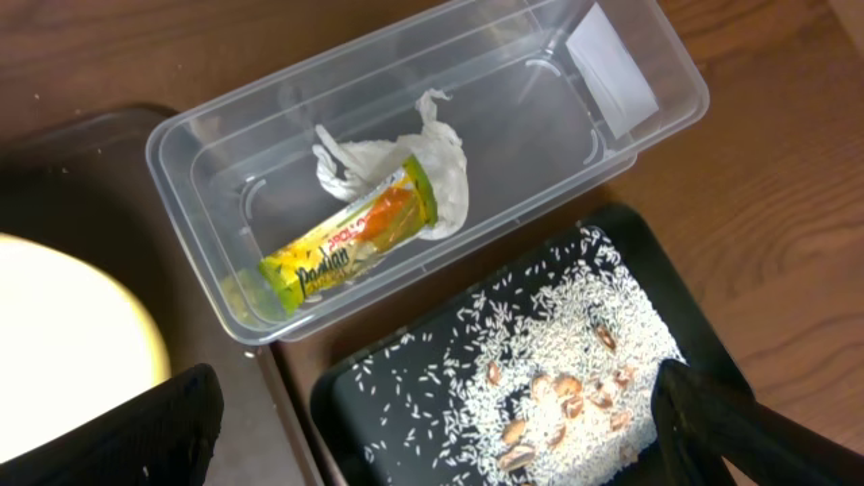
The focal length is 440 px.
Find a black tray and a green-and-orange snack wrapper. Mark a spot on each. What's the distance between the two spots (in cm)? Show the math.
Black tray: at (343, 413), depth ≈ 31.5 cm
Green-and-orange snack wrapper: at (328, 257), depth ≈ 30.9 cm
Gap in the image plane ≈ 11.4 cm
Depth gap = 31.5 - 30.9 = 0.6 cm
Distance = sqrt(gap in the image plane^2 + depth gap^2) = sqrt(11.4^2 + 0.6^2) = 11.4 cm
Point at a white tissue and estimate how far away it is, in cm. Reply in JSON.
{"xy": [370, 159], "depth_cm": 31.7}
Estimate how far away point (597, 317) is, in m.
0.344
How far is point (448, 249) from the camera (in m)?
0.308
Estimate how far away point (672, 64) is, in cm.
28.3
